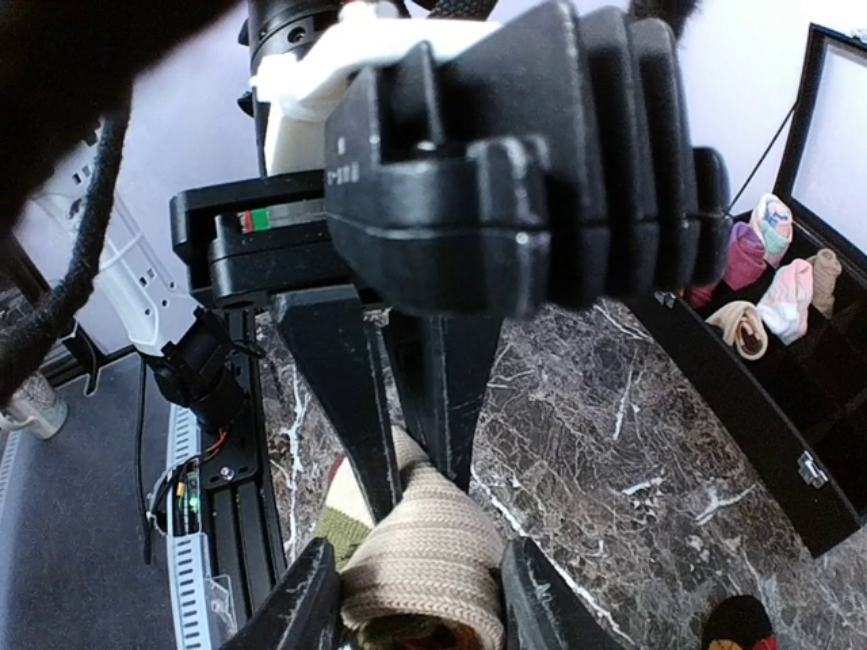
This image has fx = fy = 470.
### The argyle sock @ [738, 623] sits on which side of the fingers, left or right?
Right!

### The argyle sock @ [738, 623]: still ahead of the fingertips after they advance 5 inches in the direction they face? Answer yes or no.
No

